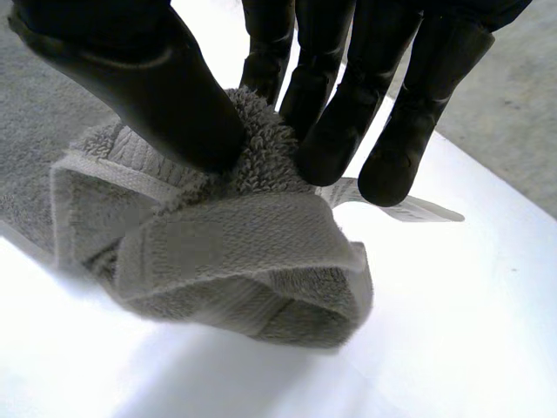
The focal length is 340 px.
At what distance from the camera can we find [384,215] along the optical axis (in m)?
0.404

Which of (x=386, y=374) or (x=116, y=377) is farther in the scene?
(x=386, y=374)

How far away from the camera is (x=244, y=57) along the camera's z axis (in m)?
0.556

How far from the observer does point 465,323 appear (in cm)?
34.6

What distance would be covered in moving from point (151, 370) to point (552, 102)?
683 mm

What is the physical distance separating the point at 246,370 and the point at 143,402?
6.7 cm

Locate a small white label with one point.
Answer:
[409,208]

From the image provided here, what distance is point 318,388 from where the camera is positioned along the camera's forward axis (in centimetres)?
24.5

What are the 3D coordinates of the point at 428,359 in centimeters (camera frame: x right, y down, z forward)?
(13.5, 13.5, 30.1)

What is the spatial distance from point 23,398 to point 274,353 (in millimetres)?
150

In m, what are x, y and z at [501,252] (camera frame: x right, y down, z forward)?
(0.310, 0.063, 0.466)

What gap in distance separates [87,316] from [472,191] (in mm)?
562

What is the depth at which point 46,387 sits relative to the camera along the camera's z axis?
0.624ft

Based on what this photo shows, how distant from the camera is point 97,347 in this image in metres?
0.208

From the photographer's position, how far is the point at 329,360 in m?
0.261

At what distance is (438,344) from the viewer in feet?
1.033

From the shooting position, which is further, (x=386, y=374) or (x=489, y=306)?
(x=489, y=306)

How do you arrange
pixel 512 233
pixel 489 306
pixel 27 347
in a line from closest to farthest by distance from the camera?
1. pixel 27 347
2. pixel 489 306
3. pixel 512 233
